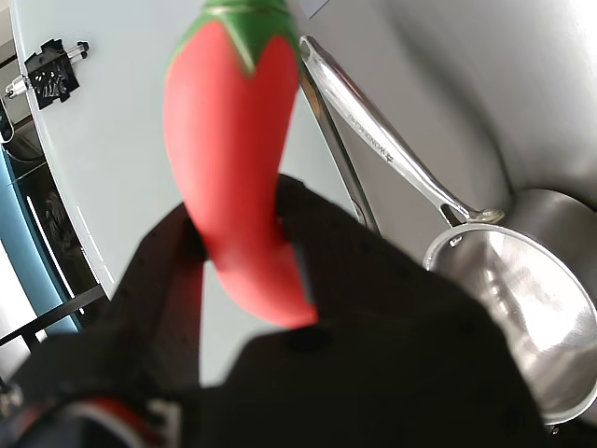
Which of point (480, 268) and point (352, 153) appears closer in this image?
point (480, 268)

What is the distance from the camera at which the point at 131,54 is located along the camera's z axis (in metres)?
0.443

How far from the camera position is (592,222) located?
0.775 ft

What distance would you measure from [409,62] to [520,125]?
5.37 inches

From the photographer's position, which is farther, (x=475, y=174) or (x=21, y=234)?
(x=21, y=234)

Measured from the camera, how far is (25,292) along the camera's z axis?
8.865 feet

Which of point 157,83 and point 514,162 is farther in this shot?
point 157,83

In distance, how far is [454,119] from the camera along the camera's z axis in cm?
36.0

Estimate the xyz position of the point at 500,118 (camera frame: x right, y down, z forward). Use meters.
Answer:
(0.190, -0.098, 0.309)

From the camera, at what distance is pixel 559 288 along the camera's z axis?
0.316m

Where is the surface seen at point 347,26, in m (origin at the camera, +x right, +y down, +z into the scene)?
(0.069, -0.235, 0.421)

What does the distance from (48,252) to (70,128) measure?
9.469 ft

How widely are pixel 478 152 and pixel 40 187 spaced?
3.175m

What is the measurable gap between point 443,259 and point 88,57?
474 mm

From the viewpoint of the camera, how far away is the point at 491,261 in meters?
0.379

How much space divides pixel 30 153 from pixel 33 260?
880mm

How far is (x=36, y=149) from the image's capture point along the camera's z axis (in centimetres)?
267.2

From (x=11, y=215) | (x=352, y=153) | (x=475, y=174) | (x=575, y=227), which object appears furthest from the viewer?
(x=11, y=215)

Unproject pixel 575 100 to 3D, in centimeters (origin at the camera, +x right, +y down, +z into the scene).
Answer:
(22.2, -9.8, 22.9)

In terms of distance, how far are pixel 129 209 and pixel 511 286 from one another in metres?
0.451

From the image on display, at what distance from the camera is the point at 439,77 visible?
0.349 meters

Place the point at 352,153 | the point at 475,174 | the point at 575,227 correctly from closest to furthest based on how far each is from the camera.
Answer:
the point at 575,227
the point at 475,174
the point at 352,153

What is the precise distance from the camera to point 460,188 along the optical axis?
1.304 ft
